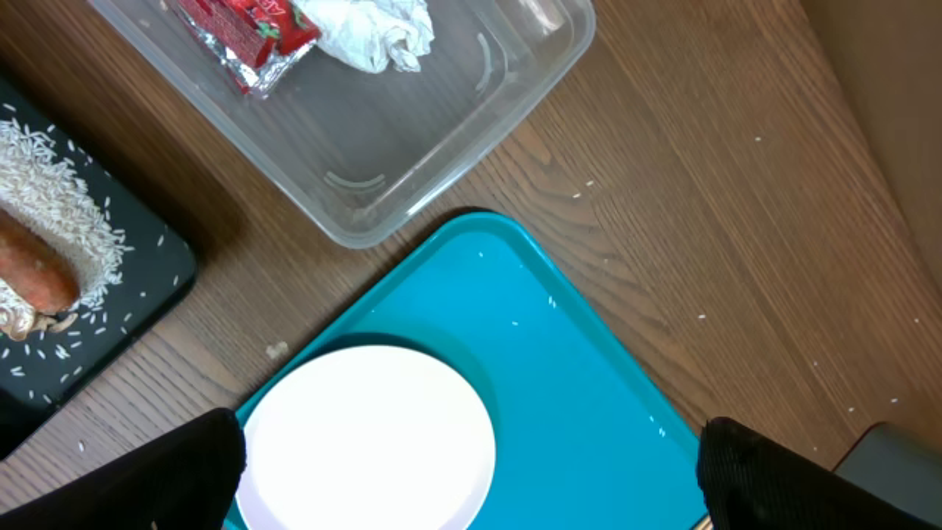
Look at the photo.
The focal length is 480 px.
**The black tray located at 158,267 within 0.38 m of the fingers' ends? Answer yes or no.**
Yes.

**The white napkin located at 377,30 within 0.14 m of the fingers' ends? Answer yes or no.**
No.

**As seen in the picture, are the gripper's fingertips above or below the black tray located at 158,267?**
Below.

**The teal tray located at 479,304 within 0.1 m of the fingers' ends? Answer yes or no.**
No.

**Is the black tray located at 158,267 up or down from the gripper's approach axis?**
Down.

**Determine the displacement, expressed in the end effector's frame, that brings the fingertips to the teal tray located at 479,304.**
0.004 m right, 0.113 m down, 0.245 m forward.

